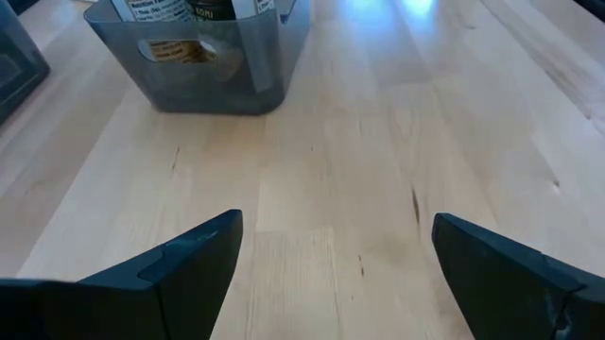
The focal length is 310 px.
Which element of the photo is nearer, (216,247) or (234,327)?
(216,247)

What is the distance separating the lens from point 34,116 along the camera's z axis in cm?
27.4

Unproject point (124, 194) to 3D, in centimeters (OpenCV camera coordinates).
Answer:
(-12.3, 1.4, 20.7)

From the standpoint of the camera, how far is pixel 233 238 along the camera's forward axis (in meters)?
0.101

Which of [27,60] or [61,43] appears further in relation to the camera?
[61,43]

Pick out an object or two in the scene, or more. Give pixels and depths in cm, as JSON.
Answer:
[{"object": "bin", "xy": [199, 57], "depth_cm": 21.7}]

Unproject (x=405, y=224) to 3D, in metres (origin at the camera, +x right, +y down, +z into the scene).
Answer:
(0.058, 0.029, 0.176)

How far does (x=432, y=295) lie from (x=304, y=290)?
6.3 cm

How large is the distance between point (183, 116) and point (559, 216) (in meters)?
0.269

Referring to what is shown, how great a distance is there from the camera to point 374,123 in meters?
0.231

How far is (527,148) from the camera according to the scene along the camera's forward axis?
0.667 feet

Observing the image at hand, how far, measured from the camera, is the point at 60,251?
0.601 feet

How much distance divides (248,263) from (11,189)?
191mm

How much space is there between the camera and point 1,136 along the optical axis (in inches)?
10.23

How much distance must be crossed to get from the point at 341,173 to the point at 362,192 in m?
0.020

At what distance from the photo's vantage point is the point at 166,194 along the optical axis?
0.670ft

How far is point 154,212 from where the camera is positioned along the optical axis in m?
0.196
